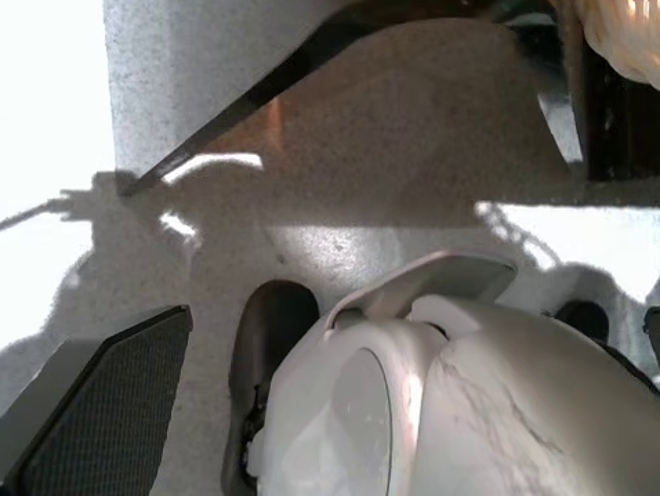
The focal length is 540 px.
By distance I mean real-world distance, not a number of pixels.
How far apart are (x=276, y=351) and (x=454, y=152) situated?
261 mm

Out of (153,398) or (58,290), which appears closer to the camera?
(153,398)

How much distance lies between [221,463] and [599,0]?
1.386 ft

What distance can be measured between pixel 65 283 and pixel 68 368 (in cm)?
35.1

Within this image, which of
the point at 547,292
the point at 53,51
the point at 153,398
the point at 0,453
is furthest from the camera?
the point at 547,292

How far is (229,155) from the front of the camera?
0.470m

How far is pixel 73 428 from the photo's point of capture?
72 millimetres

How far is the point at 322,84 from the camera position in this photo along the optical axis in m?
0.496

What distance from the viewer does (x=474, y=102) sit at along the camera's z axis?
1.756 ft

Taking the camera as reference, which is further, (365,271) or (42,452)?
(365,271)

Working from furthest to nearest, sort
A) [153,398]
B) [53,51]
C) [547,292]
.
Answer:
[547,292]
[53,51]
[153,398]

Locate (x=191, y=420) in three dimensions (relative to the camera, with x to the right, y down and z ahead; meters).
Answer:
(-0.112, 0.141, 0.440)

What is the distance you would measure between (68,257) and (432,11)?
0.359 metres

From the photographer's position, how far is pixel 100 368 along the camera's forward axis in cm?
8.0

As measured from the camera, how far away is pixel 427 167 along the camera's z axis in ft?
1.698

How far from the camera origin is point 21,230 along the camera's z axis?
15.17 inches

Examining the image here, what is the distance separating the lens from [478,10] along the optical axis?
108mm

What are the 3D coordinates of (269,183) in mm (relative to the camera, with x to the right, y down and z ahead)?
(-51, -56, 478)

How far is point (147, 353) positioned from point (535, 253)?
0.503 metres

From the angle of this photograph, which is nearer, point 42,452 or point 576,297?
point 42,452

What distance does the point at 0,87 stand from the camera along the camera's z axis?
0.380m

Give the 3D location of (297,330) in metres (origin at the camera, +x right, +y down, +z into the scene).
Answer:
(-0.025, 0.067, 0.435)

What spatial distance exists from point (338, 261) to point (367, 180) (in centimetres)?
8.1
